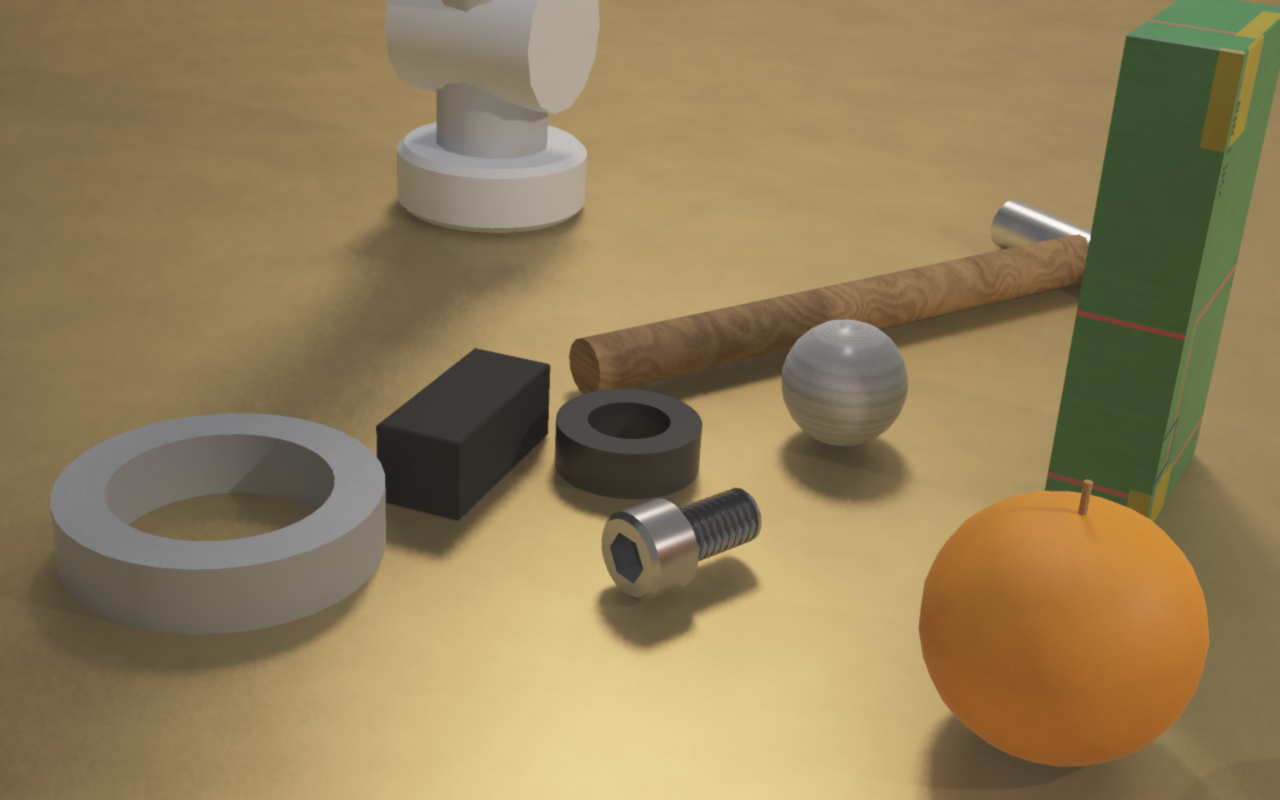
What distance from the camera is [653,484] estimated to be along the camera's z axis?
615 millimetres

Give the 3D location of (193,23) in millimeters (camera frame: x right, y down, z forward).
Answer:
(-340, -287, 1255)

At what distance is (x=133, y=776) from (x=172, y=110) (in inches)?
26.41

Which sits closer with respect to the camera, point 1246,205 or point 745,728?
point 745,728

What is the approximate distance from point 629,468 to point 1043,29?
0.92 m

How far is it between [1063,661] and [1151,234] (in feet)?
0.61

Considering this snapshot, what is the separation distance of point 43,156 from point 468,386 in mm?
447

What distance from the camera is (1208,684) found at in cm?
52.5

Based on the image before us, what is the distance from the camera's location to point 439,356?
0.72 m

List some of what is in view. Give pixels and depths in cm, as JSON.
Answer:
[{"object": "box", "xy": [1164, 247], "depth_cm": 56.2}, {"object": "bolt", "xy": [674, 540], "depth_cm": 54.0}]

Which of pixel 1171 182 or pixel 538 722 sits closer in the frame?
pixel 538 722

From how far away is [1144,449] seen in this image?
59.2 centimetres

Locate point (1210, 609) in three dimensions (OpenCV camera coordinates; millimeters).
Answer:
(196, 72, 566)

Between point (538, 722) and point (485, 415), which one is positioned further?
point (485, 415)

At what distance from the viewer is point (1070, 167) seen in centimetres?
103.3

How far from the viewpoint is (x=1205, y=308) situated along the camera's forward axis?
59.5 cm

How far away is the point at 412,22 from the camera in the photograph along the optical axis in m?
0.85

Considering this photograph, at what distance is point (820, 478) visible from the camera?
2.095 ft
